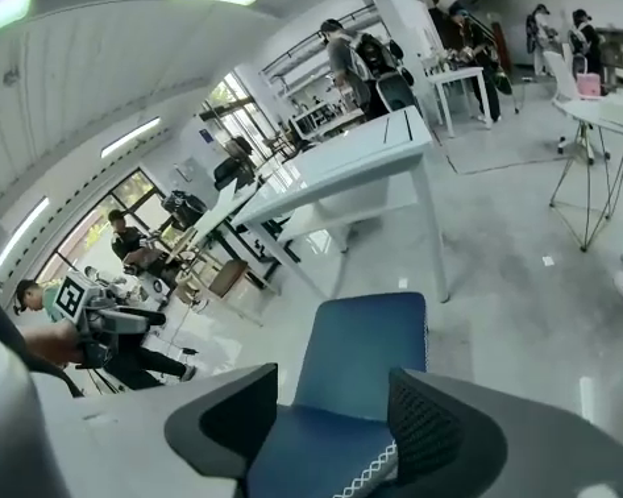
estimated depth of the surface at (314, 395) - 48.4 cm
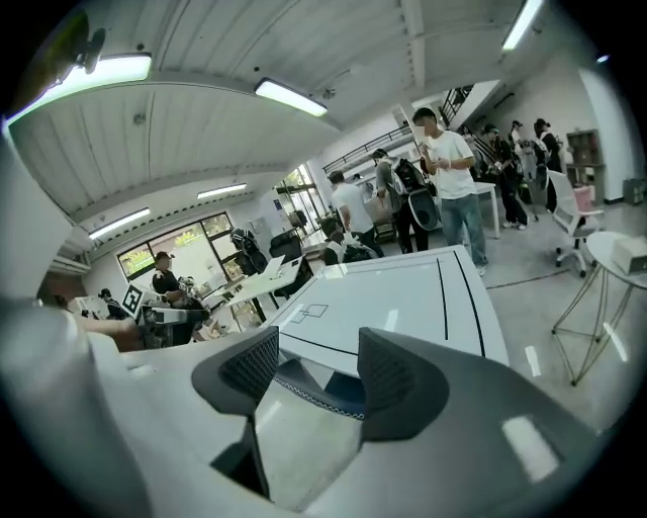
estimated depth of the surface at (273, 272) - 156.0 cm
